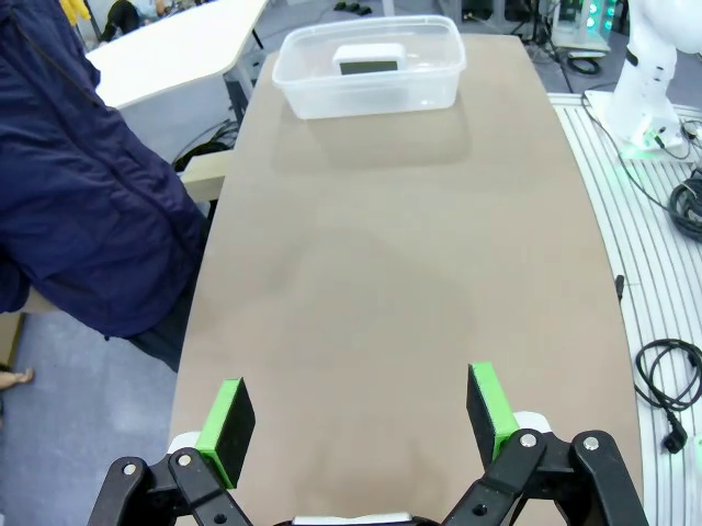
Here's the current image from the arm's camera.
What's the 3D distance the point at [101, 143] to the point at [408, 355]? I need it in cm. Reply in plain English.
Answer: Somewhere around 53.9 centimeters.
The point at [476, 59]: how much farther than the point at [215, 256]? I need it in cm. Reply in plain English.
Answer: 14.9 centimeters farther.
Compare the point at [37, 442] with the point at [101, 143]: which one is closer to the camera? Reply in plain English.
Answer: The nearer one is the point at [101, 143].
Judging from the image, how far is the point at [268, 259] from the point at [215, 256]? I need it in cm. Reply in plain English.
Answer: roughly 8.9 centimeters
I want to know how far the point at [221, 141] is from the camera. I need it in cm. Reply in plain English.
Answer: The camera is 209.1 centimeters from the point at [221, 141].
